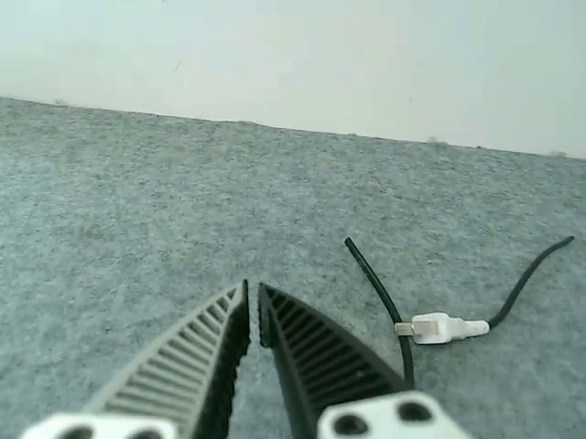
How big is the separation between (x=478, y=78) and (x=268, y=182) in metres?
0.218

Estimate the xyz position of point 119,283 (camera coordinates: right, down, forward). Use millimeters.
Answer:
(-100, 37, 242)

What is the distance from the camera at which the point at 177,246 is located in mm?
270

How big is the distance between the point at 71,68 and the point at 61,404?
35.6 centimetres

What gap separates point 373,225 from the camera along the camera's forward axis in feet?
0.989

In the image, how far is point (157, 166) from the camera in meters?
0.349

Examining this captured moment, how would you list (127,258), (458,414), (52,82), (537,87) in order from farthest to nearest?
1. (52,82)
2. (537,87)
3. (127,258)
4. (458,414)

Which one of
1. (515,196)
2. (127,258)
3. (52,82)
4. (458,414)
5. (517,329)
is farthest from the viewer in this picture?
(52,82)

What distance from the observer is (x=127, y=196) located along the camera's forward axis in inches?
12.32

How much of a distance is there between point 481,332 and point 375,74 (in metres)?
0.258

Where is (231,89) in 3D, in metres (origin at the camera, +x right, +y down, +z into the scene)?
(-0.060, -0.131, 0.413)

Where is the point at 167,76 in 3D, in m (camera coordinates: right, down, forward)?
(-0.124, -0.144, 0.413)

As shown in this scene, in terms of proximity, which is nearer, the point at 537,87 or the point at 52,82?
the point at 537,87

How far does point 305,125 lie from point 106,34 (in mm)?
210

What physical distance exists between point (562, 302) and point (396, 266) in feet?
0.330

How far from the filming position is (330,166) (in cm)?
36.7

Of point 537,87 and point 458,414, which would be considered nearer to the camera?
point 458,414

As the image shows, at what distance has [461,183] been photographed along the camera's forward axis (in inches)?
14.03

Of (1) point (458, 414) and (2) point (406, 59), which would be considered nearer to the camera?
(1) point (458, 414)

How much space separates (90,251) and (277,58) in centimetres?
24.5

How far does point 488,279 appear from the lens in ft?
0.868

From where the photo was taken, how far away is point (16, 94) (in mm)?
443

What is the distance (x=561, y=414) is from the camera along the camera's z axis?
0.194 metres
